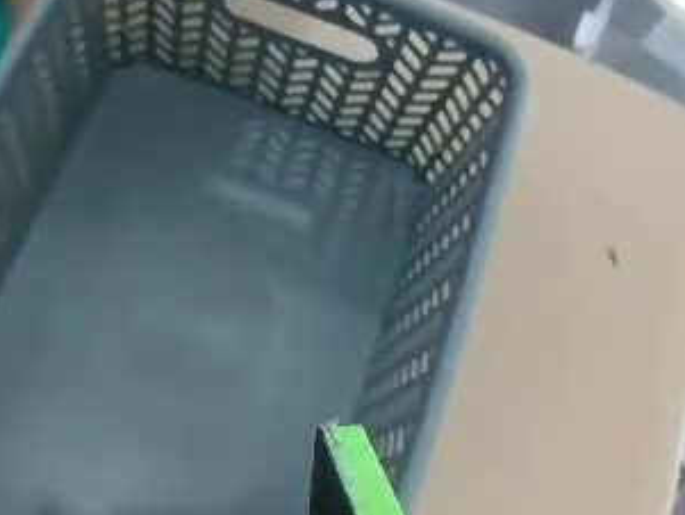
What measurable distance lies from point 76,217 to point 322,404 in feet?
0.547

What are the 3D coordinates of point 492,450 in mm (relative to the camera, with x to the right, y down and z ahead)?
(84, 105, 442)

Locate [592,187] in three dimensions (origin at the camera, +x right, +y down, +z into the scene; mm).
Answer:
(162, -44, 516)

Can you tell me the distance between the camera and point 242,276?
1.453 feet

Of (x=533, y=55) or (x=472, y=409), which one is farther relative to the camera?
(x=533, y=55)

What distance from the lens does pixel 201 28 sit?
43.4cm

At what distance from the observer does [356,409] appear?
0.430 metres

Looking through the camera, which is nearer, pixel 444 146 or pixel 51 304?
pixel 51 304

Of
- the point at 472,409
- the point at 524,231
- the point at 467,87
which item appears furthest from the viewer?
the point at 524,231

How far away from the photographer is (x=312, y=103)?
468mm

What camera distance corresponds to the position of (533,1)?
174.7cm

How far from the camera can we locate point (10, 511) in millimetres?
371

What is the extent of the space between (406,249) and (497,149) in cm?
11.8

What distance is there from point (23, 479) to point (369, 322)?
20.0 centimetres

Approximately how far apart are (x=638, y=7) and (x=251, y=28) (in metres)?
1.543

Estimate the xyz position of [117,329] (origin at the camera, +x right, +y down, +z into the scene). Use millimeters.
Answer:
(-117, 37, 417)

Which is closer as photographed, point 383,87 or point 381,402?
point 381,402

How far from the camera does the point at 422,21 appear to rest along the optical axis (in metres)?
0.386

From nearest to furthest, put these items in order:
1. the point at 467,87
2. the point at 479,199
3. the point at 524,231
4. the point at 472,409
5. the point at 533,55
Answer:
the point at 479,199, the point at 467,87, the point at 472,409, the point at 524,231, the point at 533,55

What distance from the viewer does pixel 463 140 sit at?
43.4 centimetres

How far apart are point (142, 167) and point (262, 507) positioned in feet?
0.647

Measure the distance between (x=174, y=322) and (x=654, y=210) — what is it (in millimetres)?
317

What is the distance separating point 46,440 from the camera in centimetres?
38.8
